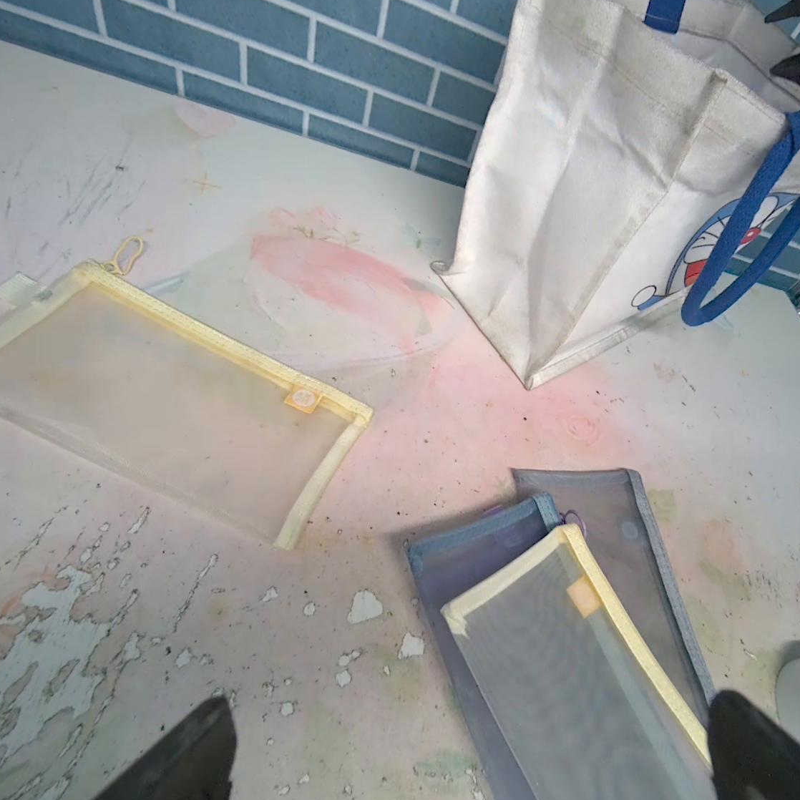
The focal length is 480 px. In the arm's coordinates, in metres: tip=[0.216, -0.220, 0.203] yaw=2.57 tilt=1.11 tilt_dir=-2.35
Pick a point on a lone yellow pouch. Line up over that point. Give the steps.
Lone yellow pouch: at (147, 392)
Going straight down, the gripper lands at: (323, 750)
Error right in the picture ≈ -0.139 m
Error up in the picture ≈ 0.178 m
Picture right, in the arm's axes = (cos(yaw), sin(yaw)) = (cos(2.57), sin(2.57)) = (-0.841, 0.541)
Picture up, in the arm's axes = (-sin(yaw), cos(yaw)) = (-0.541, -0.841)
Move = error right × picture right + error up × picture up = -0.139 × (-0.841, 0.541) + 0.178 × (-0.541, -0.841) = (0.021, -0.225) m
Target = tip + move = (0.216, -0.220) + (0.021, -0.225) = (0.237, -0.445) m
Length of the move = √(0.021² + (-0.225)²) = 0.226 m
Lined up to begin with (within 0.02 m)? 0.226 ≥ 0.02, so no
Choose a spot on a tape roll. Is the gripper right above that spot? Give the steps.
Tape roll: at (796, 683)
Going straight down, the gripper lands at: (323, 750)
Error right in the picture ≈ 0.327 m
Error up in the picture ≈ 0.041 m
Picture right, in the arm's axes = (cos(yaw), sin(yaw)) = (cos(2.57), sin(2.57)) = (-0.841, 0.541)
Picture up, in the arm's axes = (-sin(yaw), cos(yaw)) = (-0.541, -0.841)
Move = error right × picture right + error up × picture up = 0.327 × (-0.841, 0.541) + 0.041 × (-0.541, -0.841) = (-0.297, 0.142) m
Target = tip + move = (0.216, -0.220) + (-0.297, 0.142) = (-0.081, -0.078) m
Length of the move = √((-0.297)² + 0.142²) = 0.329 m
Lined up (within 0.02 m)? 0.329 ≥ 0.02, so no
